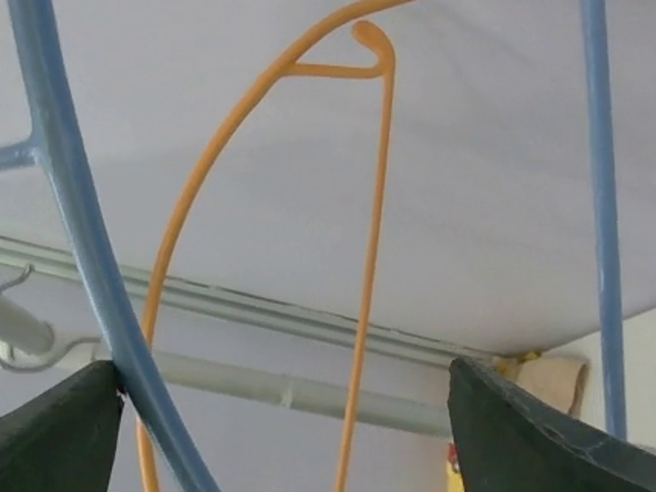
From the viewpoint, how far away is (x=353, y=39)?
0.412 metres

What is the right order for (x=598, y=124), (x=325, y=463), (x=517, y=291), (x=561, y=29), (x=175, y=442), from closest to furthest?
(x=175, y=442) → (x=561, y=29) → (x=598, y=124) → (x=517, y=291) → (x=325, y=463)

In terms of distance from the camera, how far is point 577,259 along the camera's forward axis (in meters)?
0.625

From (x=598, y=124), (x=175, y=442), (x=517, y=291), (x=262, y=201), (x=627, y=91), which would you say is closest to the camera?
(x=175, y=442)

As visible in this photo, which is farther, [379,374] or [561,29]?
[379,374]

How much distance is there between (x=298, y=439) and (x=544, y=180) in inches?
19.14

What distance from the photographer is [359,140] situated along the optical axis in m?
0.513

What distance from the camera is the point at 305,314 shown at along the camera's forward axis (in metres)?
0.877

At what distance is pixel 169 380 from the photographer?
1.342ft

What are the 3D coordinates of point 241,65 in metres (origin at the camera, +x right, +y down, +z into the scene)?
(-0.060, -0.122, 0.457)

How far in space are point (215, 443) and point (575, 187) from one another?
53.2 centimetres

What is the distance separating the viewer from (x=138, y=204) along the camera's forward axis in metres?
0.683

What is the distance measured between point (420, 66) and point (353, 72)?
0.144ft

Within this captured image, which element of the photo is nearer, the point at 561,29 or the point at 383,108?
the point at 561,29

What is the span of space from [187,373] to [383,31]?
24.0 cm

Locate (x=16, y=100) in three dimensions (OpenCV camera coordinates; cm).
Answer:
(-25.4, -11.8, 53.2)

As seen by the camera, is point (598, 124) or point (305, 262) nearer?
point (598, 124)

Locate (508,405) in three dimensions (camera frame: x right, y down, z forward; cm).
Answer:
(3.0, 2.7, 11.3)

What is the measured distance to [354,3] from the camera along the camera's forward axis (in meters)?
0.388

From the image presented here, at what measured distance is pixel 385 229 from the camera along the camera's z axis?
63.8 cm

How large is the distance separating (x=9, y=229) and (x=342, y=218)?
1.454ft

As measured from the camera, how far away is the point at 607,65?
39.6 cm

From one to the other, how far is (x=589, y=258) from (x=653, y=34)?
11.15 inches
